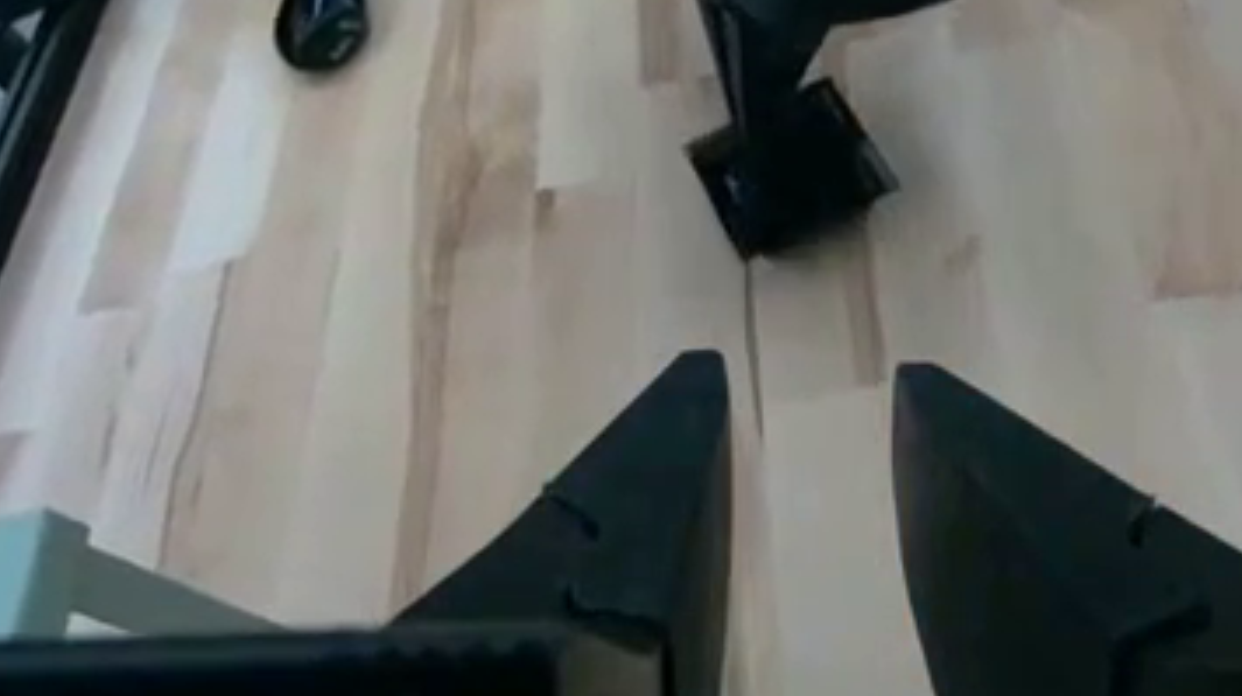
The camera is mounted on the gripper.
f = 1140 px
**Question:** What is the longest measurement of the small black square plate at (795, 180) in inches? Digits only.
**Answer:** 2.5

**Question:** Is the small black square plate at (795, 180) small enough across to fit a 3 inches opening?
**Answer:** Yep.

**Question:** Give me the range from the camera to the small black square plate at (795, 180). [inches] Digits only.
**Answer:** 16.1

